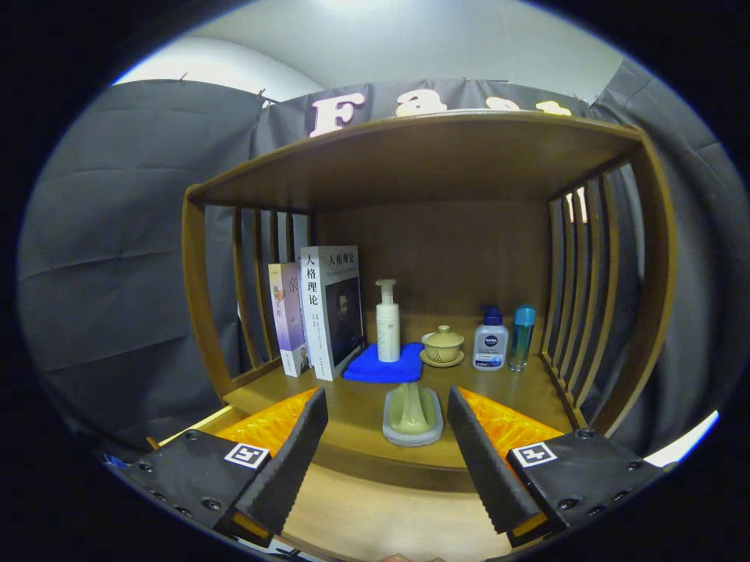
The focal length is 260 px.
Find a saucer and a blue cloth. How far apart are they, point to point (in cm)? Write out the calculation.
Saucer: pixel (460, 356), depth ≈ 47.7 cm
Blue cloth: pixel (366, 369), depth ≈ 43.6 cm
Gap in the image plane ≈ 18.1 cm
Depth gap = 47.7 − 43.6 = 4.1 cm
Straight-line distance = √(gap in the image plane² + depth gap²) = √(18.1² + 4.1²) = 18.6 cm
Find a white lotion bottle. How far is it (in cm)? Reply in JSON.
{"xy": [387, 309], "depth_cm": 47.2}
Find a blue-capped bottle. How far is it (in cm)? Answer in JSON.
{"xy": [526, 313], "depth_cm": 39.3}
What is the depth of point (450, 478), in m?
0.21
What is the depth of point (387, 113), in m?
0.95
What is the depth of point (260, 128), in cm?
94.5
